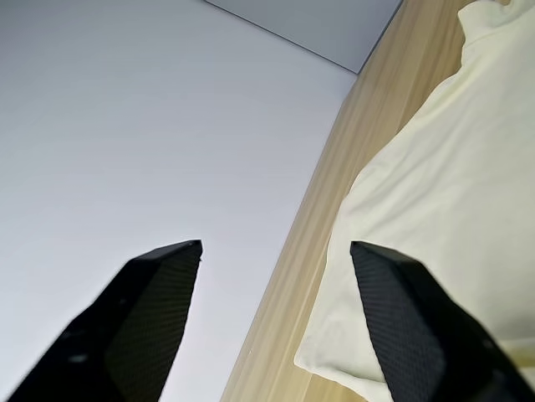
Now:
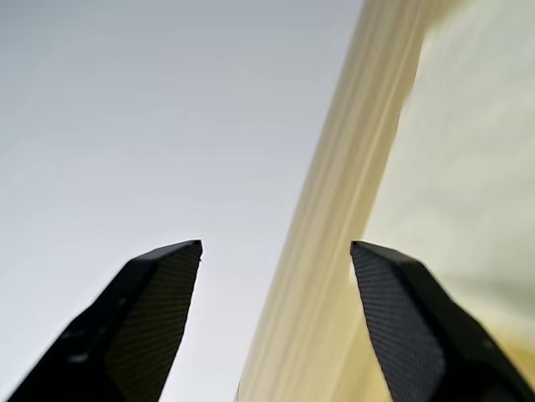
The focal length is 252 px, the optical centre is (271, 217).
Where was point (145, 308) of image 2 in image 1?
on the gripper
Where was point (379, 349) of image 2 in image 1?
on the gripper
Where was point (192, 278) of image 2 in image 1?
on the gripper
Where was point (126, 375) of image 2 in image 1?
on the gripper
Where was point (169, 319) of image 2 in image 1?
on the gripper
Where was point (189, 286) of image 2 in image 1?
on the gripper
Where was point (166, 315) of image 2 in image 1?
on the gripper
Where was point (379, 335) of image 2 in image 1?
on the gripper
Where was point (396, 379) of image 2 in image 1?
on the gripper
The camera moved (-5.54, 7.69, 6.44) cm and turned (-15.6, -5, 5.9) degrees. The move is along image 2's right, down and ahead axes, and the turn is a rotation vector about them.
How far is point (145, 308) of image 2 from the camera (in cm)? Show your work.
Match in image 1: it moves with the camera, so can't triangulate
Depth by eye ~ 6.3 cm
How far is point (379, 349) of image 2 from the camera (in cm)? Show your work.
Match in image 1: it moves with the camera, so can't triangulate
Depth by eye ~ 7.7 cm
